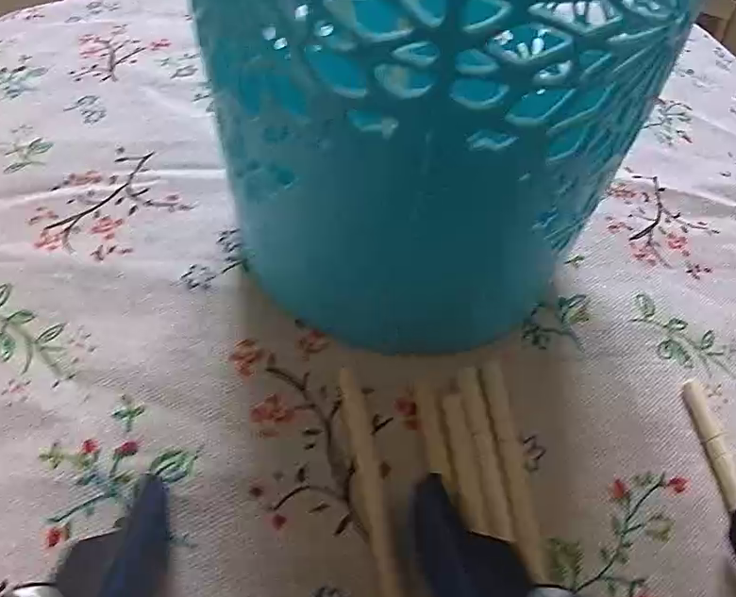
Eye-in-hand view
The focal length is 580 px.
The distance between the lens and point (331, 541) is 12 centimeters.
In terms of distance to the camera, between point (122, 253) and point (270, 160) the larger belongs to point (122, 253).
Of point (660, 581) and point (128, 544), the one farther from the camera is point (660, 581).
